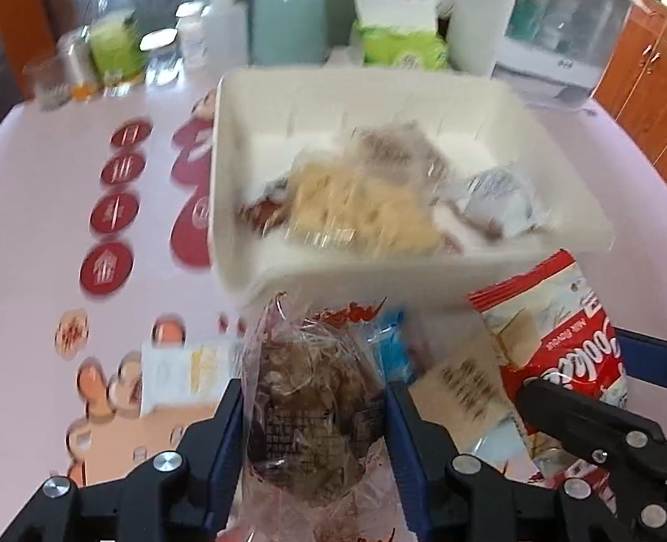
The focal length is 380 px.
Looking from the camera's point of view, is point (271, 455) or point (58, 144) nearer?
point (271, 455)

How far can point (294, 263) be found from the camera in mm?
310

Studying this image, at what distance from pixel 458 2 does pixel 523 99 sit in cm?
18.3

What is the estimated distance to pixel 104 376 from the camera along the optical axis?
9.57 inches

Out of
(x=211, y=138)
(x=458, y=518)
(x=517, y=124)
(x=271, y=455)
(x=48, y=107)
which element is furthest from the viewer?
(x=48, y=107)

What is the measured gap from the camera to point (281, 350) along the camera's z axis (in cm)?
10.0

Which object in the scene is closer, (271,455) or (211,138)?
(271,455)

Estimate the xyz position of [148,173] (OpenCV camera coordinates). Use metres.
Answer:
(-0.193, -0.105, 0.361)

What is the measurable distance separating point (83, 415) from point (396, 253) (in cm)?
26.4

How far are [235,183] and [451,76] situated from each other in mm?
256

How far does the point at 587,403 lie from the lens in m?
0.103

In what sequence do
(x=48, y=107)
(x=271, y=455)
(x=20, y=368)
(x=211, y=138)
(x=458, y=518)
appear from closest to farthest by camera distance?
(x=458, y=518), (x=271, y=455), (x=20, y=368), (x=211, y=138), (x=48, y=107)

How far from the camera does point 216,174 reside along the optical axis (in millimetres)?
248

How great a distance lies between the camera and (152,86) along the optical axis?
0.464 m

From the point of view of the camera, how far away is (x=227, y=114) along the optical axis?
1.071ft

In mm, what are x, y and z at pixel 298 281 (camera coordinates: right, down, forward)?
(-20, 6, 216)

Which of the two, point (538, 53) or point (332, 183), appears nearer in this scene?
point (332, 183)

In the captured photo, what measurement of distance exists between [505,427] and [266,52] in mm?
523

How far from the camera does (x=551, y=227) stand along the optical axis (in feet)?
1.076

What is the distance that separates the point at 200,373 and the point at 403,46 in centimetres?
48.5

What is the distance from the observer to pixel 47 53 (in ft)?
1.258

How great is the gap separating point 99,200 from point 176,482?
36.3cm

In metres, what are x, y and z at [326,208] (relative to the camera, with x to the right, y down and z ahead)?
(-0.005, -0.051, 0.309)
